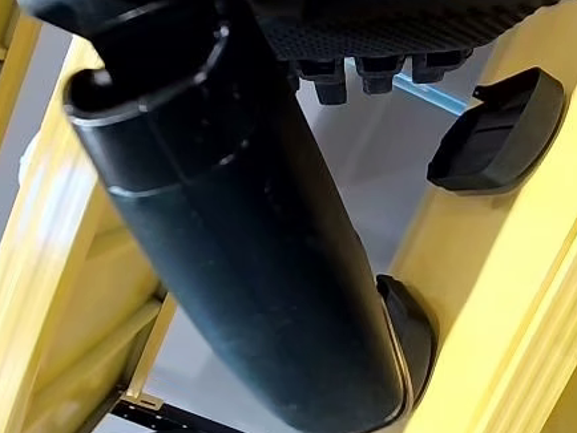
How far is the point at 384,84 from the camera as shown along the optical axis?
123 mm

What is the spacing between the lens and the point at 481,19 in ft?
0.20

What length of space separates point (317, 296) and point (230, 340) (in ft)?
0.06

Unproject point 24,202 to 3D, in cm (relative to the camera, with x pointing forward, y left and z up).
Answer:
(33.2, 19.7, 1.2)

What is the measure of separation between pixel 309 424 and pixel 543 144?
38.1cm

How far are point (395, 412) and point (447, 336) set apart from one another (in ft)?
1.18

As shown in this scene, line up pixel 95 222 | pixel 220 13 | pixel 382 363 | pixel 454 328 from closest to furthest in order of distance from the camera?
pixel 220 13 < pixel 382 363 < pixel 95 222 < pixel 454 328

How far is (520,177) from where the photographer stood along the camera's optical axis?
37.4 cm

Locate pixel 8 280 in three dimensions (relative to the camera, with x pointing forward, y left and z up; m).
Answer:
(0.344, 0.214, -0.049)

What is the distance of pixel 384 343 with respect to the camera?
0.08m

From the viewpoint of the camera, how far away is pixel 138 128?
0.06 meters

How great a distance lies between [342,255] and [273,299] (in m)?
0.01

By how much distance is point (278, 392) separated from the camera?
77mm

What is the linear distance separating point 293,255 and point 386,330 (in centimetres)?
3.4

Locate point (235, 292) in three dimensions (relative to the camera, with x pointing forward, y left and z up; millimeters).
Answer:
(66, 8, -12)

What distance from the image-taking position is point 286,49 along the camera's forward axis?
0.08 meters

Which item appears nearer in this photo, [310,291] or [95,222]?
[310,291]

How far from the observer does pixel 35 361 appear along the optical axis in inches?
14.15

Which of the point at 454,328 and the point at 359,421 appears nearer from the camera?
the point at 359,421

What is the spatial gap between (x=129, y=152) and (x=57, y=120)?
11.99 inches

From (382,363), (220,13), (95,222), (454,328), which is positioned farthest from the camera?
(454,328)

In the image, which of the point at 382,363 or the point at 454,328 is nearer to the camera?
the point at 382,363

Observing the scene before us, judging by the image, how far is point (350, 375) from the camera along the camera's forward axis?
78 millimetres
